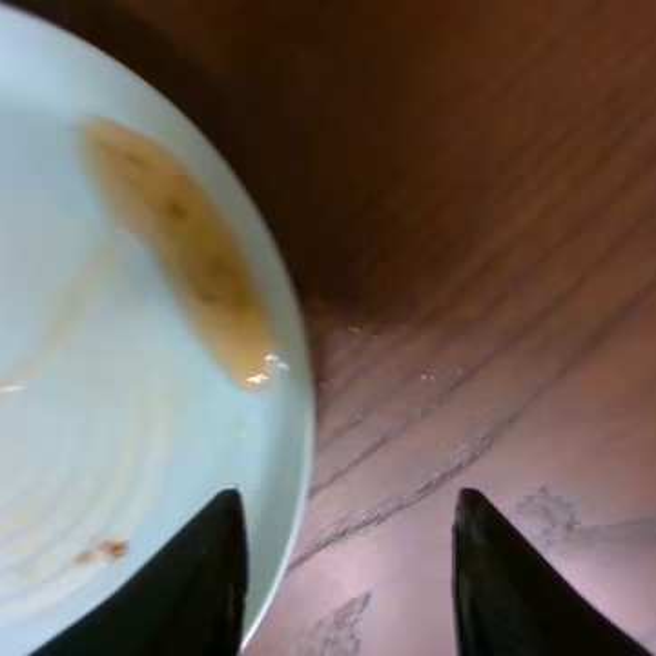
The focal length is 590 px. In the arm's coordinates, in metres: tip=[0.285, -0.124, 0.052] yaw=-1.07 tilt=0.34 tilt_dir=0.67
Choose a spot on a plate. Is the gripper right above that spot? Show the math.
Plate: pixel (13, 420)
Where the gripper would land: (356, 442)
Gap right in the picture ≈ -0.088 m
Gap up in the picture ≈ 0.005 m
Picture right, in the arm's axes = (cos(yaw), sin(yaw)) = (cos(-1.07), sin(-1.07)) = (0.480, -0.877)
Picture up, in the arm's axes = (-sin(yaw), cos(yaw)) = (0.877, 0.480)
Move = gap right * picture right + gap up * picture up = -0.088 * (0.480, -0.877) + 0.005 * (0.877, 0.480) = (-0.038, 0.080) m
Target = tip + move = (0.285, -0.124) + (-0.038, 0.080) = (0.247, -0.044) m
Length of the move = sqrt((-0.038)^2 + 0.080^2) = 0.089 m
Lined up (within 0.02 m)? 0.089 >= 0.02, so no
